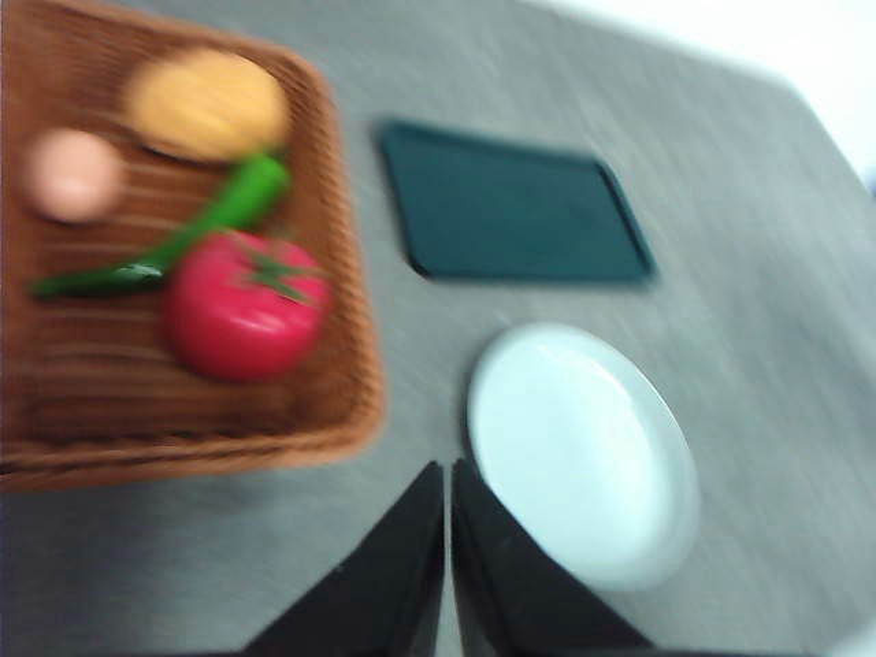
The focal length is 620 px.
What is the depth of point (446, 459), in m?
0.40
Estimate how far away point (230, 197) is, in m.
0.37
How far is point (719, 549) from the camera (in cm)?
47.0
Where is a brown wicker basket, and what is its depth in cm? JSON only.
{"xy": [101, 409], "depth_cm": 31.3}
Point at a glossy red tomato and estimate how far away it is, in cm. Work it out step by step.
Location: (248, 297)
Edge pixels: (168, 293), (321, 324)
Span in pixels = sqrt((321 - 168)^2 + (324 - 293)^2) = 156 px
Physical span ≈ 7.5 cm
Depth = focal length * physical span / span in pixels = 620 * 7.5 / 156 = 29.8 cm
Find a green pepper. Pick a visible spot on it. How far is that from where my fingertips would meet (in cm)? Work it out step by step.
Where the fingertips would meet: pixel (453, 478), depth ≈ 12.3 cm
Green pepper: pixel (256, 184), depth ≈ 38.4 cm
Forward = object depth - fingertip depth = 38.4 - 12.3 = 26.1 cm
Right of the fingertips ≈ -11.9 cm
Down from the fingertips ≈ -11.9 cm
Total distance = sqrt(forward^2 + right^2 + down^2) = sqrt(26.1^2 + (-11.9)^2 + (-11.9)^2) = 31.1 cm
